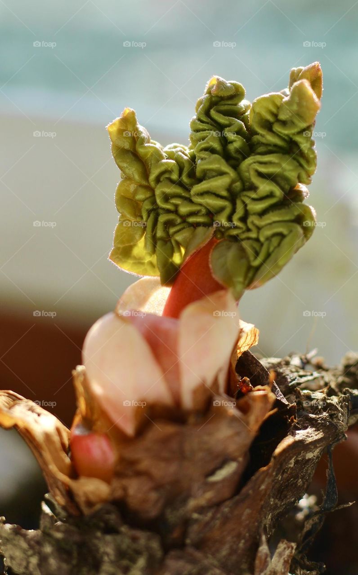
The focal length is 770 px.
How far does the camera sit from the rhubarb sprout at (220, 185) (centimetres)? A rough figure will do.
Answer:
About 21 cm
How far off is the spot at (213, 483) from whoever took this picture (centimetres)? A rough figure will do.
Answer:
About 18 cm
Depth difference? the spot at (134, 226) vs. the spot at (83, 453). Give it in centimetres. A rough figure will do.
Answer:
About 4 cm
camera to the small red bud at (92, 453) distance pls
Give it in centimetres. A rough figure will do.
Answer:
About 19 cm
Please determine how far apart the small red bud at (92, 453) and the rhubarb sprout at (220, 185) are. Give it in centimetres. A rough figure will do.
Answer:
About 8 cm
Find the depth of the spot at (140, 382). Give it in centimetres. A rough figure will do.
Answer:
About 19 cm
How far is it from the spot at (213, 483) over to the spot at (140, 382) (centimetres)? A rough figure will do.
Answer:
About 3 cm
